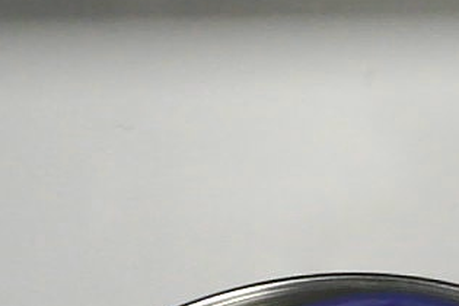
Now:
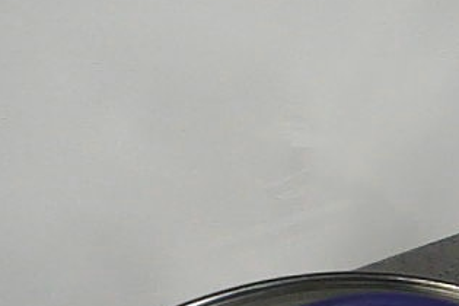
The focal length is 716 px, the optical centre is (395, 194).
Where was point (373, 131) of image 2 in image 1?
out of view
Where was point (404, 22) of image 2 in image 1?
out of view
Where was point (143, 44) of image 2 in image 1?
out of view
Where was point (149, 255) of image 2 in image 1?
out of view
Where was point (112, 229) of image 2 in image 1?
out of view
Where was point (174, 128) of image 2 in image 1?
out of view
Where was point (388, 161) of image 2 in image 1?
out of view
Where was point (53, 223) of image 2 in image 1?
out of view
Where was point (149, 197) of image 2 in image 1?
out of view
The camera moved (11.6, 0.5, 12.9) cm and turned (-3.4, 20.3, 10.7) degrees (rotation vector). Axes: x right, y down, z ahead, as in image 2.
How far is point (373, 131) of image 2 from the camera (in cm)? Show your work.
In image 1: out of view, so can't triangulate
Depth: about 42.9 cm
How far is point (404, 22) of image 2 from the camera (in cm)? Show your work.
In image 1: out of view, so can't triangulate
Depth: about 40.2 cm
